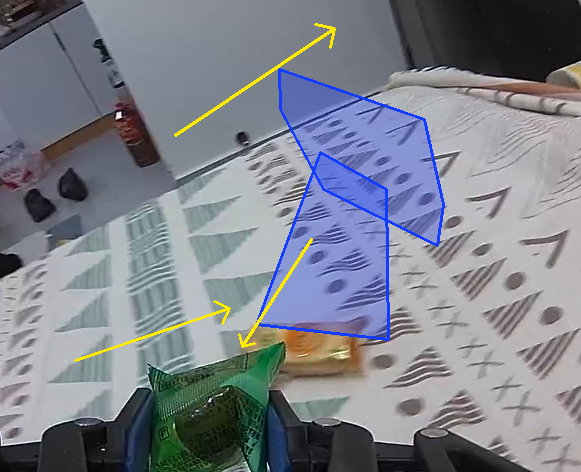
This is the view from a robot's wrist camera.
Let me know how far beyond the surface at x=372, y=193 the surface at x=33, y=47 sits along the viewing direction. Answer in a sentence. Depth-wise, the surface at x=33, y=47 exceeds the surface at x=372, y=193 by 176.7 cm.
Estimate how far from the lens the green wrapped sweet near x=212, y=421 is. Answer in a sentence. Looking through the camera, the green wrapped sweet near x=212, y=421 is about 12.0 cm away.
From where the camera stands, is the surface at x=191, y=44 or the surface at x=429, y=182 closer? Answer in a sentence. Depth-wise, of the surface at x=191, y=44 and the surface at x=429, y=182, the nearer is the surface at x=429, y=182.
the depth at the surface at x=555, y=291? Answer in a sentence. Relative to the camera, the surface at x=555, y=291 sits at a depth of 33.1 cm.
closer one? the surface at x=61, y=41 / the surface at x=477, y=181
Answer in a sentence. Of the surface at x=61, y=41 and the surface at x=477, y=181, the lower depth value goes to the surface at x=477, y=181.
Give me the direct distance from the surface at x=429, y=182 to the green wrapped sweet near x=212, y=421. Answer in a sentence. From the surface at x=429, y=182 to the green wrapped sweet near x=212, y=421 it is 41.4 cm.
